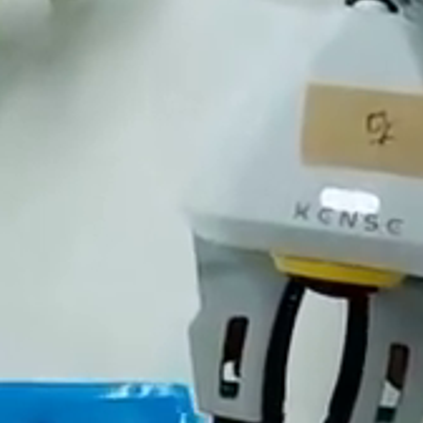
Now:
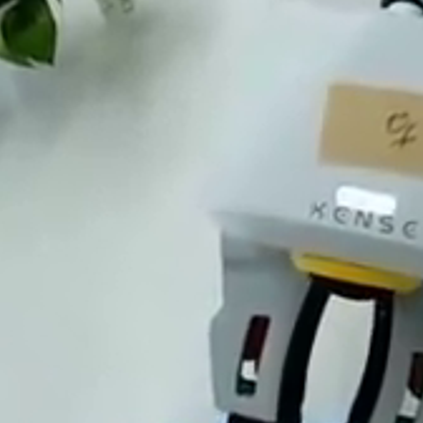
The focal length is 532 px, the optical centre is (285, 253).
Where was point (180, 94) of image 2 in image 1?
[106, 75]
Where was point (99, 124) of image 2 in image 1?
[29, 106]
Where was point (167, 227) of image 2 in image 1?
[72, 202]
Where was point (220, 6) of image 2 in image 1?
out of view
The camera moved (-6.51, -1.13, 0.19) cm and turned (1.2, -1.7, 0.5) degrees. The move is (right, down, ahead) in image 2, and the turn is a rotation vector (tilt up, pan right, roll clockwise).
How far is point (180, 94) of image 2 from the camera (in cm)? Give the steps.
Match in image 1: (106, 75)
Lens distortion: too large to triangulate
Depth ≈ 51.9 cm
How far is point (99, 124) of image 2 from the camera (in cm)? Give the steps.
Match in image 1: (29, 106)
Lens distortion: too large to triangulate
Depth ≈ 50.0 cm
